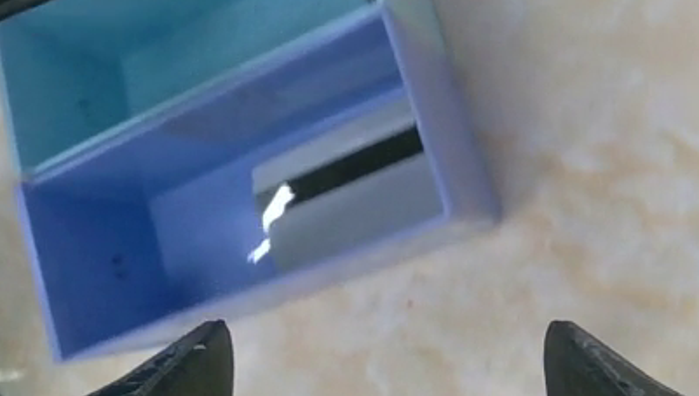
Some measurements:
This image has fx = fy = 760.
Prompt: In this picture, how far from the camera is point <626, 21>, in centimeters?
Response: 28.5

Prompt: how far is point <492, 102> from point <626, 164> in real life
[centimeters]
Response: 6.0

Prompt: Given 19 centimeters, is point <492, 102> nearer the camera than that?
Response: no

